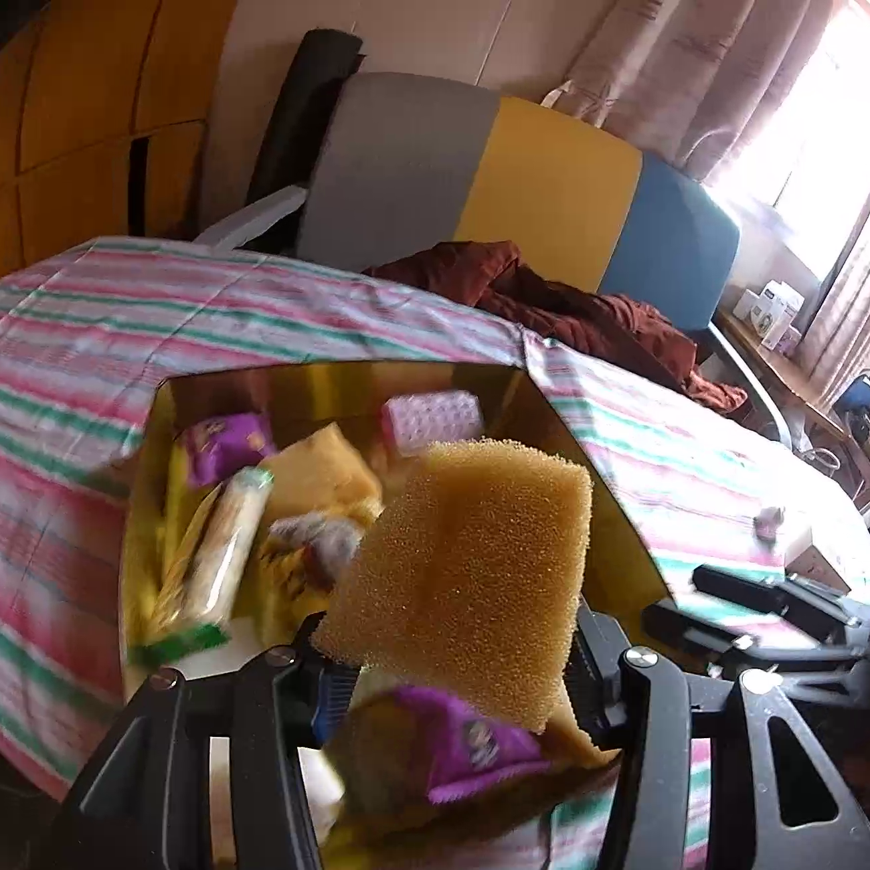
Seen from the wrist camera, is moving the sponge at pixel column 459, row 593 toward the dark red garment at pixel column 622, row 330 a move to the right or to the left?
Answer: right
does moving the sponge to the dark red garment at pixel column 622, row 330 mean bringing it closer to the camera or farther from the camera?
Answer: farther
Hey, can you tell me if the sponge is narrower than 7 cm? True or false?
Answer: true
